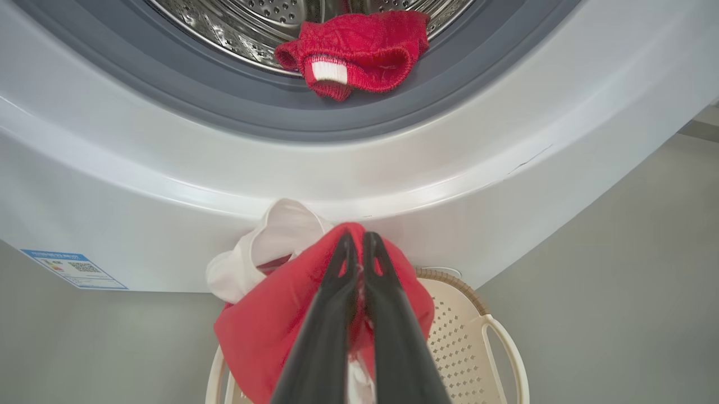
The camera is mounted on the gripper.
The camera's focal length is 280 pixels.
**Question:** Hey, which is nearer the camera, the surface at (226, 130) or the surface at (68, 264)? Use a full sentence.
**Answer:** Of the surface at (68, 264) and the surface at (226, 130), the one nearer the lens is the surface at (226, 130).

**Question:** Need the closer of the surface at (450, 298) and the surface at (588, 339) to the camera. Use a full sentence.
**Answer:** Of the surface at (450, 298) and the surface at (588, 339), the camera is closer to the surface at (450, 298).

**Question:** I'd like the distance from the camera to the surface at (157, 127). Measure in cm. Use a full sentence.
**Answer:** Looking through the camera, the surface at (157, 127) is about 20.3 cm away.

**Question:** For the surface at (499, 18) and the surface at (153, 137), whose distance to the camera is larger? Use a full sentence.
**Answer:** Comparing the surface at (153, 137) and the surface at (499, 18), the more distant object is the surface at (153, 137).

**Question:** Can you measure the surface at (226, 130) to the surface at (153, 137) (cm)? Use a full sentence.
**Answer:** The vector from the surface at (226, 130) to the surface at (153, 137) has a length of 5.9 cm.

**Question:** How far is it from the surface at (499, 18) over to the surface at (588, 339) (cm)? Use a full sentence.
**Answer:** Measured point to point, the surface at (499, 18) and the surface at (588, 339) are 58.3 cm apart.

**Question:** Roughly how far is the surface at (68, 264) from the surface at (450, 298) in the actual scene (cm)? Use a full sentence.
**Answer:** The estimated distance from the surface at (450, 298) to the surface at (68, 264) is 50.6 cm.

